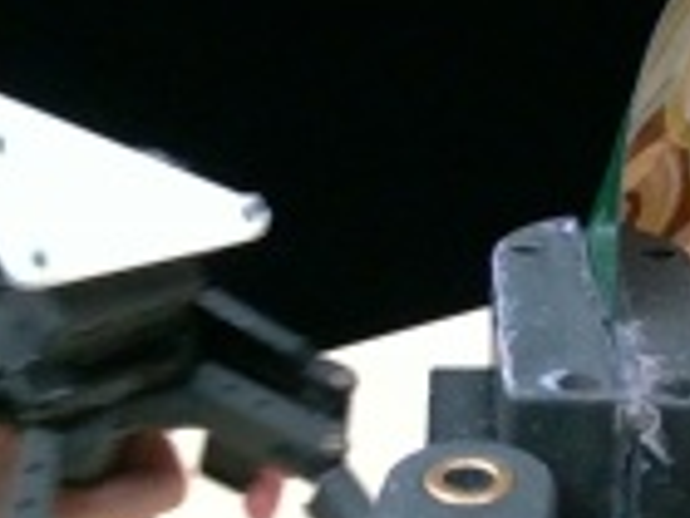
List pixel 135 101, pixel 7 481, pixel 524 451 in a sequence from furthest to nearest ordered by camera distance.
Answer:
pixel 135 101
pixel 7 481
pixel 524 451

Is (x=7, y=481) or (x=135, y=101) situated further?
(x=135, y=101)

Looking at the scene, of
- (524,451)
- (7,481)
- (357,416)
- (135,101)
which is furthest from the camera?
(135,101)

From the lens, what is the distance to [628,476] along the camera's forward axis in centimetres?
7.9

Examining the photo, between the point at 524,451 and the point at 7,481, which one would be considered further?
the point at 7,481

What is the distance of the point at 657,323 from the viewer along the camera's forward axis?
90 millimetres

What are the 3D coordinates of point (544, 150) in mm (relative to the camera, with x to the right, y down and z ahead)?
(210, -113, 1097)

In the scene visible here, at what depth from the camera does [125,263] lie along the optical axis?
10.89 inches

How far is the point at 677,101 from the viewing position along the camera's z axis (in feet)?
0.411

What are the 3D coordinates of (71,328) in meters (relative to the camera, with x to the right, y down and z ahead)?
(-0.069, 0.018, 0.288)

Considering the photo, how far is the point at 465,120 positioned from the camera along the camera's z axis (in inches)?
42.23

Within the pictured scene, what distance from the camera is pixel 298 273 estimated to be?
1.116 m

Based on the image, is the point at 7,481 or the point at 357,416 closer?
the point at 7,481

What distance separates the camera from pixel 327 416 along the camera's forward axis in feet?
1.055

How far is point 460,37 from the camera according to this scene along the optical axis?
1.038 metres

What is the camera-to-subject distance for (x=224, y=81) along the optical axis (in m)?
1.031

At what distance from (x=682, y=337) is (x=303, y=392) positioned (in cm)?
24.4

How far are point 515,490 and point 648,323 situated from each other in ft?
0.086

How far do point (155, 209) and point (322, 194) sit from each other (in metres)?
0.808

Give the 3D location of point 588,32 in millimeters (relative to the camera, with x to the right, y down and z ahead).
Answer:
(248, -229, 1055)

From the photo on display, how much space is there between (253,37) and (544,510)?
0.979 m

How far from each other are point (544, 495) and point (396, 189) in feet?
3.368
